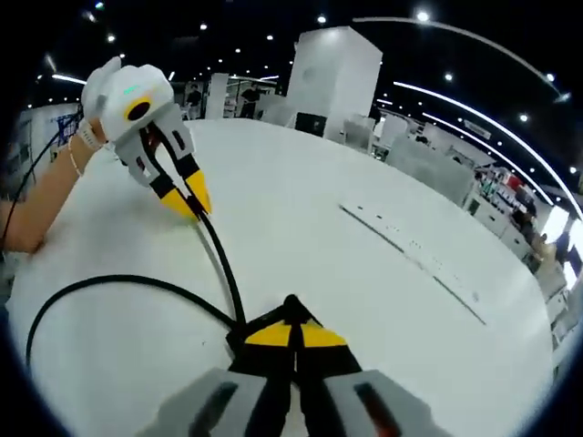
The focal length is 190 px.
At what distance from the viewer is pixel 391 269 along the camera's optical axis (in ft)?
0.639

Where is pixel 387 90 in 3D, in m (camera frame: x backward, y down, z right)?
(-4.157, -4.378, 2.883)

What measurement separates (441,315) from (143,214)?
376 millimetres

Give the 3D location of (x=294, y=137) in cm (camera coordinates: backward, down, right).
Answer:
(-87.5, -47.9, 0.4)

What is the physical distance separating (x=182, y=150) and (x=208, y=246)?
0.348 feet

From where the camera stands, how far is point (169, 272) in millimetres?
140

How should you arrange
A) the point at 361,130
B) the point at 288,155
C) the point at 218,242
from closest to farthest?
the point at 218,242 → the point at 288,155 → the point at 361,130

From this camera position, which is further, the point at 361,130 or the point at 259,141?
the point at 361,130

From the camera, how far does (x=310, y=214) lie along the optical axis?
26.0 centimetres

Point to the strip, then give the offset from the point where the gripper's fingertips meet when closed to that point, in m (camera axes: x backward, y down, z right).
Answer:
(415, 255), offset (-0.096, -0.024, 0.156)

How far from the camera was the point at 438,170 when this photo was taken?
2.174 ft

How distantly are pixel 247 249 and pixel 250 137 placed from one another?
2.243 feet

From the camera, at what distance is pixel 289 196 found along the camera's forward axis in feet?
0.970

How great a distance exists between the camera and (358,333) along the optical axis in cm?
12.8

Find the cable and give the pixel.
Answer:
(226, 264)

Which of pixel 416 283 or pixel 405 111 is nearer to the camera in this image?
pixel 416 283

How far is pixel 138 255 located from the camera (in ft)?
0.470

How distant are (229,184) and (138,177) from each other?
0.165 meters

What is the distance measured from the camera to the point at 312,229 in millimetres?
231
